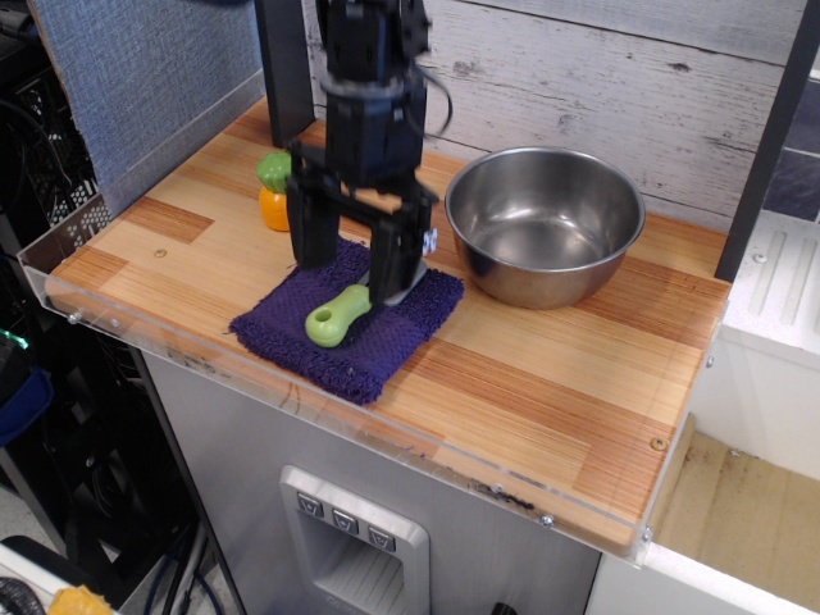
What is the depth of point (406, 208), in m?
0.38
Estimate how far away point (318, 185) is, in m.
0.42
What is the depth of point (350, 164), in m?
0.38
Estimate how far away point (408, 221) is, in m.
0.38
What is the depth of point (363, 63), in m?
0.36
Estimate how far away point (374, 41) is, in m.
0.35
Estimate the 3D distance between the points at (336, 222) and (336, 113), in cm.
7.7
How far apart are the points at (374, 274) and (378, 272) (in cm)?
0.4
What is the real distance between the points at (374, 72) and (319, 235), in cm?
10.6
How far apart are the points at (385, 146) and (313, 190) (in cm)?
5.3
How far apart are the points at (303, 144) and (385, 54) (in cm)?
8.4
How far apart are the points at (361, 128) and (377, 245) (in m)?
0.06
